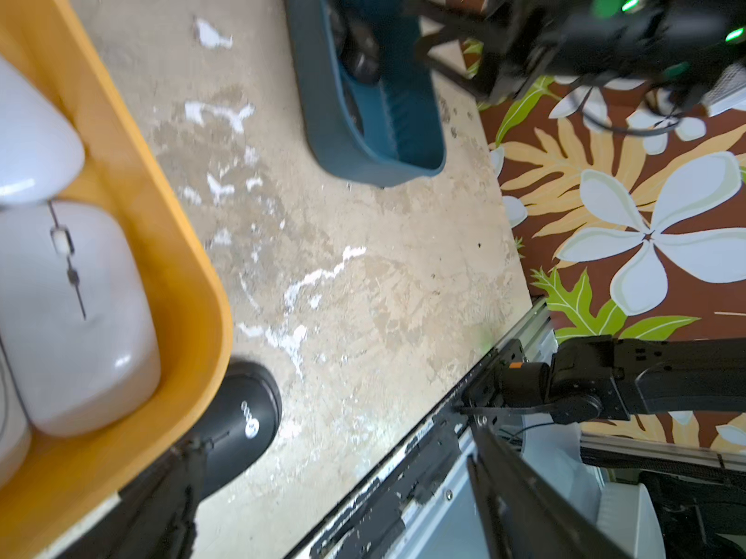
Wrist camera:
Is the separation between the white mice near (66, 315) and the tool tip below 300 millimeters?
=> Yes.
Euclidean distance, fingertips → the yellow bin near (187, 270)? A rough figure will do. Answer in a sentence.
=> It measures 120 millimeters.
